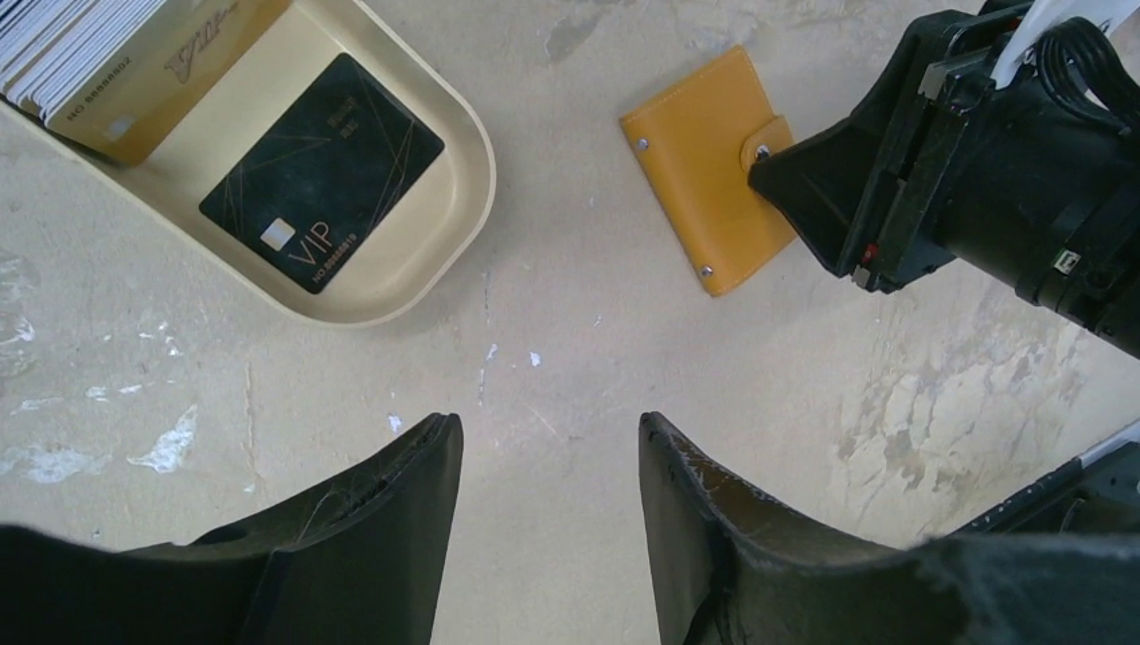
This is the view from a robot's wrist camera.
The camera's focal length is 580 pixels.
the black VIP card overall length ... 8.4 cm
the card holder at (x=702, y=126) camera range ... 28.3 cm
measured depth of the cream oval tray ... 22.8 cm
